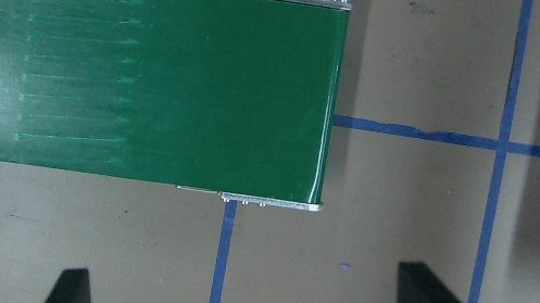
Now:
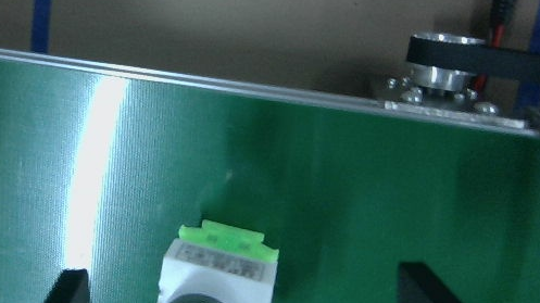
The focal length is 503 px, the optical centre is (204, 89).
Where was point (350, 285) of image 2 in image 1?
[169, 77]
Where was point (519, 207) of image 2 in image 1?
[242, 31]
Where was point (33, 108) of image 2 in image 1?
out of view
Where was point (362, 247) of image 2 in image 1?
[174, 56]
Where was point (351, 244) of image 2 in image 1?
[169, 55]
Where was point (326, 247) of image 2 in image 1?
[157, 57]
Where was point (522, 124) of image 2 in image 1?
out of view
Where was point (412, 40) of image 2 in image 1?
out of view
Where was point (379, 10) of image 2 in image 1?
out of view
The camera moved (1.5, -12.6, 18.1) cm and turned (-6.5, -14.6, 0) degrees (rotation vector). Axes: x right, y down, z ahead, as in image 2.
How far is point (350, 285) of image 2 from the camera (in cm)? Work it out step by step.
Same point in image 1: (169, 77)
Lens distortion: small
Corrected for the turn = (169, 77) rotated by (6.5, 14.6, 0) degrees = (299, 19)
Shift in y = 19 − 285 = -266 px
Pixels from centre = 19 − 89 = -70 px
Depth = (focal length × move down − pixels from centre × move ahead) ÷ shift = (503 × (-12.6) − (-70) × 18.1) ÷ (-266) = (-6337.8 − (-1267)) ÷ (-266) = -5070.8 ÷ (-266) = 19.1 cm
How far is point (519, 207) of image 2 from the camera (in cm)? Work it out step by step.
Same point in image 1: (242, 31)
Lens distortion: small
Corrected for the turn = (242, 31) rotated by (6.5, 14.6, 0) degrees = (379, -33)
Shift in y = -33 − 207 = -240 px
Pixels from centre = -33 − 89 = -122 px
Depth = (focal length × move down − pixels from centre × move ahead) ÷ shift = (503 × (-12.6) − (-122) × 18.1) ÷ (-240) = (-6337.8 − (-2208.2)) ÷ (-240) = -4129.6 ÷ (-240) = 17.2 cm
